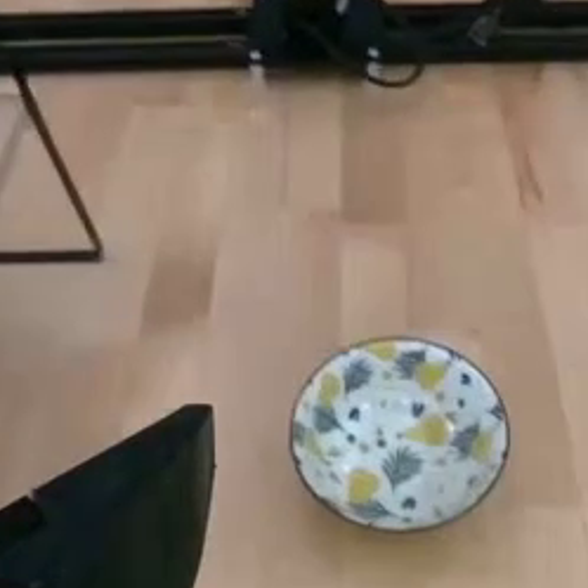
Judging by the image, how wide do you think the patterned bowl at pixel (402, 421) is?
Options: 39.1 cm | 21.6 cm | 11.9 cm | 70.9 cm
11.9 cm
